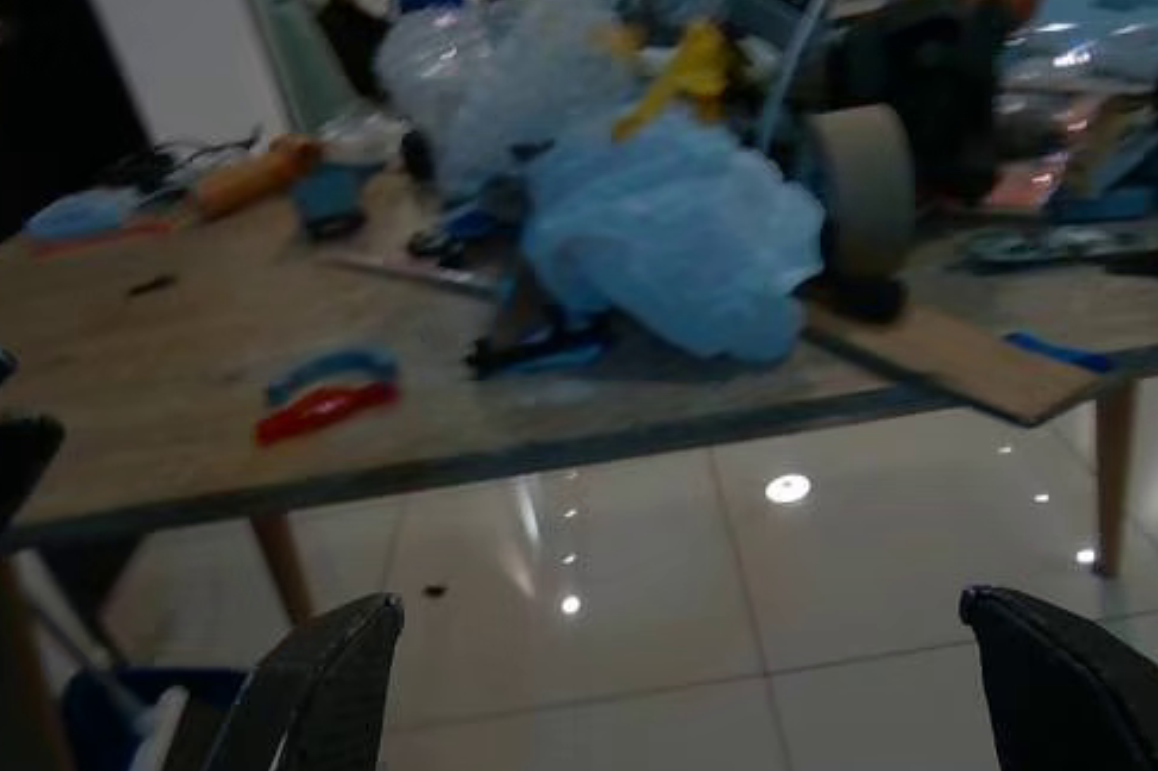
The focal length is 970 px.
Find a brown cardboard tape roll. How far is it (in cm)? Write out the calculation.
Position in the image: (861, 155)
Edges: (852, 111), (876, 278)
Span in pixels = √((876 - 852)² + (278 - 111)²) = 169 px
Actual span ≈ 7.0 cm
Depth = focal length · actual span / span in pixels = 970 · 7.0 / 169 = 40.2 cm
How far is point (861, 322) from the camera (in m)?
0.392
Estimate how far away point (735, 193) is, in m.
0.372
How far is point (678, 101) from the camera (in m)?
0.395
